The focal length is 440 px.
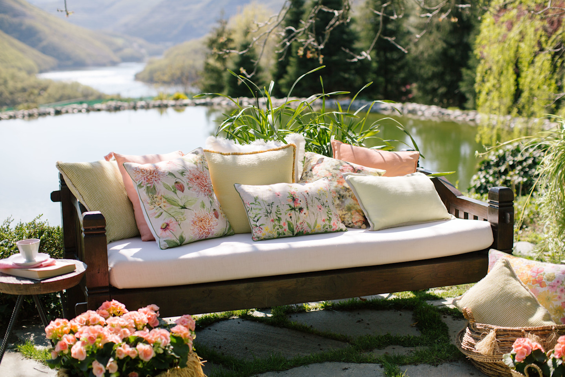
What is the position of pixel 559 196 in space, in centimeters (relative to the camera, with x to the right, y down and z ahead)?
(168, 5, 264)

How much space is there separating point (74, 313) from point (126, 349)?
3.43 ft

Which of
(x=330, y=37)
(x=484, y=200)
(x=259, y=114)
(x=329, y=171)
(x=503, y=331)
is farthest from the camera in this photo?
(x=330, y=37)

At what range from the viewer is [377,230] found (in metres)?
2.20

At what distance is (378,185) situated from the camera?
226 centimetres

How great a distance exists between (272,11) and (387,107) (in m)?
12.8

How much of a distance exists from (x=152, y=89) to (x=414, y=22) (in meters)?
12.4

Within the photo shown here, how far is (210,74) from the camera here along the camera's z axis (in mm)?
19312

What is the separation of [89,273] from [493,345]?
1.55 metres

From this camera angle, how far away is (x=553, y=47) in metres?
5.06

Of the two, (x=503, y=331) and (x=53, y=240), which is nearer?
(x=503, y=331)

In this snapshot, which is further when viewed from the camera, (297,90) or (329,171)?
(297,90)

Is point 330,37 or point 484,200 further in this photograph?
point 330,37

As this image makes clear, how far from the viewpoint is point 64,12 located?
290 cm

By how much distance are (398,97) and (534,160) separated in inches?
559

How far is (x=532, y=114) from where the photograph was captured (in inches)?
242

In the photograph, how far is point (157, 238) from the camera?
1889mm

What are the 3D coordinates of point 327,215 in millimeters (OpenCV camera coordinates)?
(224, 135, 2154)

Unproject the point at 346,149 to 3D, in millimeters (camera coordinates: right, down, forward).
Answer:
(384, -236, 2607)

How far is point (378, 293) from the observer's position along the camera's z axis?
202 cm

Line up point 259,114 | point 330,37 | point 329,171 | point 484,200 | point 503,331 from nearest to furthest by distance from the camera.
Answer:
point 503,331 < point 329,171 < point 259,114 < point 484,200 < point 330,37

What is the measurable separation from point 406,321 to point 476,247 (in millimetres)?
530

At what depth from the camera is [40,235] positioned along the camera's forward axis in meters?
2.43
